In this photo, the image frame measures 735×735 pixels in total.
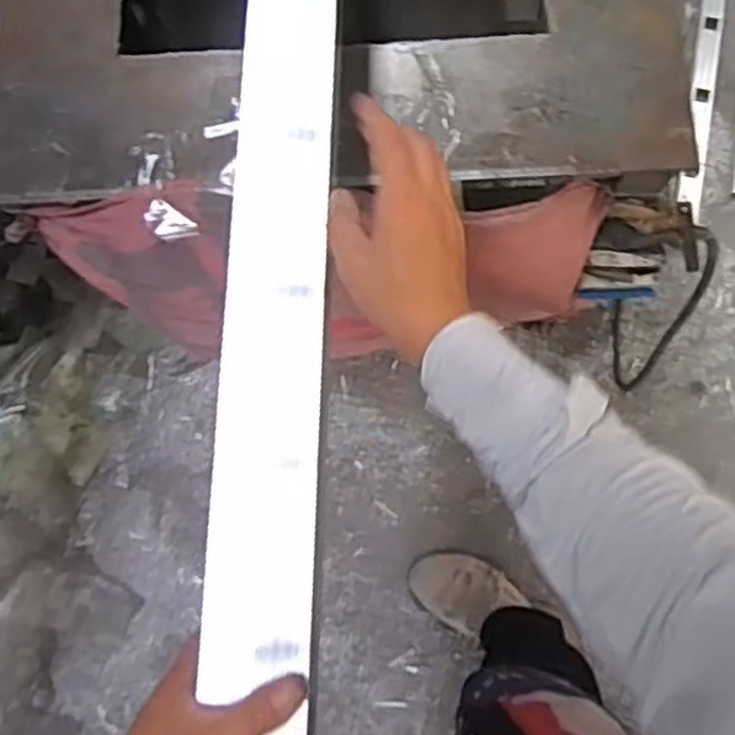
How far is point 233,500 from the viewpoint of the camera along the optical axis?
50.7 cm

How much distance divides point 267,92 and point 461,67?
0.185 meters

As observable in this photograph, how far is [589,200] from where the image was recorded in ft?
2.268

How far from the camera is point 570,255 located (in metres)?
0.732

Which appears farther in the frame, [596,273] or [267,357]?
[596,273]

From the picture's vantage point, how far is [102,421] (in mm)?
1366

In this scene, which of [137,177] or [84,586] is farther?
[84,586]

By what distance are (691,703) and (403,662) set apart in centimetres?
99.6

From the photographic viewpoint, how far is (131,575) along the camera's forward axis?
4.482ft

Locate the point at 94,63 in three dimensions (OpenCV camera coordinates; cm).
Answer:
(-22.3, -25.6, 67.0)

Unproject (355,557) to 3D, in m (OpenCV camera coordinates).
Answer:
(-0.007, 0.267, 1.330)

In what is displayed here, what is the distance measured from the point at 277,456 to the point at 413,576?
0.832 m

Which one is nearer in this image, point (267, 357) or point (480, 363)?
point (480, 363)

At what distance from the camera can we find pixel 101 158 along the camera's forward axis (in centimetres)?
67.4

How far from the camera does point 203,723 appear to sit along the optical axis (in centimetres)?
48.2

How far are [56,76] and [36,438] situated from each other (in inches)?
31.10

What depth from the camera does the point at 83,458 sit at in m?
1.371

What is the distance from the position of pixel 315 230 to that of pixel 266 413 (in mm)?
114

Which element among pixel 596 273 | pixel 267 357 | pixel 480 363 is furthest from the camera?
pixel 596 273

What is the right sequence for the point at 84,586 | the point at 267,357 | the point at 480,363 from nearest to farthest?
1. the point at 480,363
2. the point at 267,357
3. the point at 84,586

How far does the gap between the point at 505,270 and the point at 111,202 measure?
13.53 inches

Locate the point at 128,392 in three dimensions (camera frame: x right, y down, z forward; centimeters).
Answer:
(-36.1, 2.0, 136.3)

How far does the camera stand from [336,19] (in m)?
0.538
